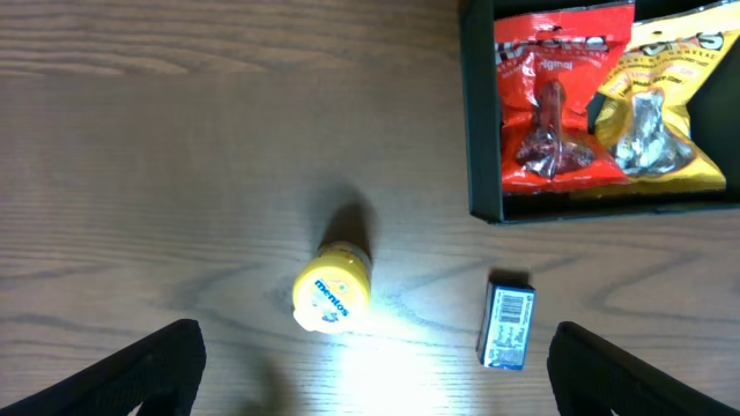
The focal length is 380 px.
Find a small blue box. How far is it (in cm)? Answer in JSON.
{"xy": [510, 301], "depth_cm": 33.4}
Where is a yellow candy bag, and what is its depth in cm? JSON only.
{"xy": [682, 42], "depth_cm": 28.6}
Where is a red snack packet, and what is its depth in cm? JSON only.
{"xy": [559, 51], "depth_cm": 28.7}
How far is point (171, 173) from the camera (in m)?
0.353
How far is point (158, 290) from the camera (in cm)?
36.2
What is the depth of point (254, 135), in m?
0.349
